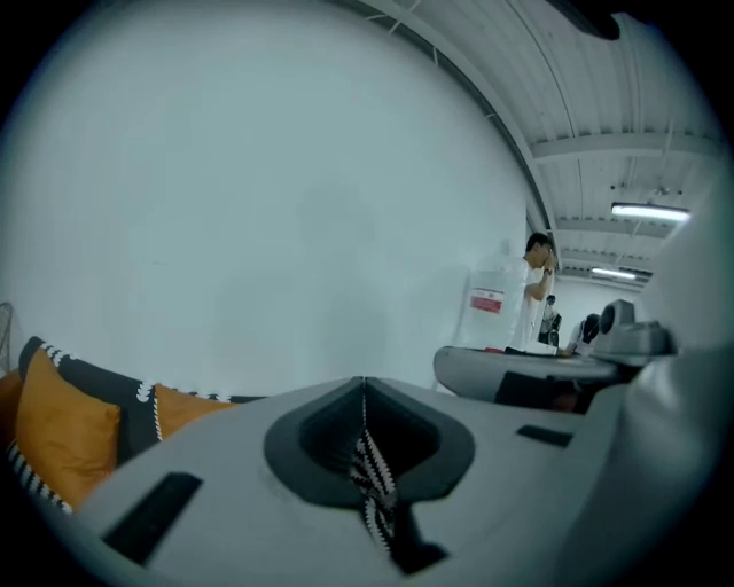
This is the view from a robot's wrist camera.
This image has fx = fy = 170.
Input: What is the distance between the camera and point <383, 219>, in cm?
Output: 59.7 cm
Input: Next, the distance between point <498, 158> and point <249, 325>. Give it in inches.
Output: 77.0 in
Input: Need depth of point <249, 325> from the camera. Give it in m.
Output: 0.439 m
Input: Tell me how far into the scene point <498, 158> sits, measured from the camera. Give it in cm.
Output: 100.9 cm
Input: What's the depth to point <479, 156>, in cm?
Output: 86.8 cm
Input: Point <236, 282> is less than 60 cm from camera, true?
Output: yep
